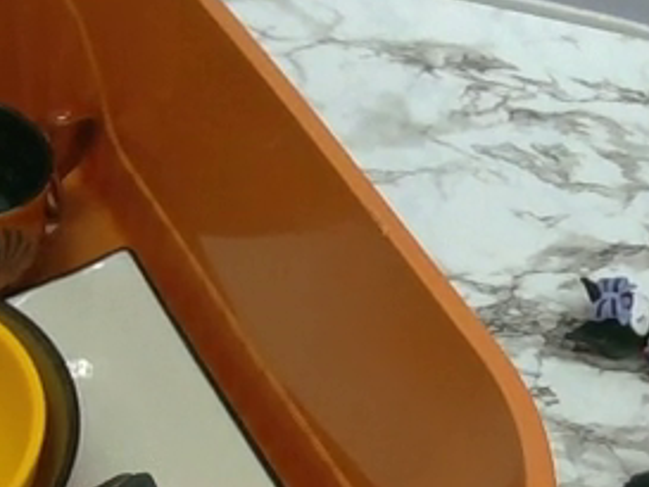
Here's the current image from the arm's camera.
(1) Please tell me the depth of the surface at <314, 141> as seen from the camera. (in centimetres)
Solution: 30.3 centimetres, roughly.
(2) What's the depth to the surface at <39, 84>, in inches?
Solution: It's roughly 17.7 inches from the lens.
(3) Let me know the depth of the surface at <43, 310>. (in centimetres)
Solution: Roughly 39.9 centimetres from the viewpoint.
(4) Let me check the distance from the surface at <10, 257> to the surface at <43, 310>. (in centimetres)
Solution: roughly 2.4 centimetres
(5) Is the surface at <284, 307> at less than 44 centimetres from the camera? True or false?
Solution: True
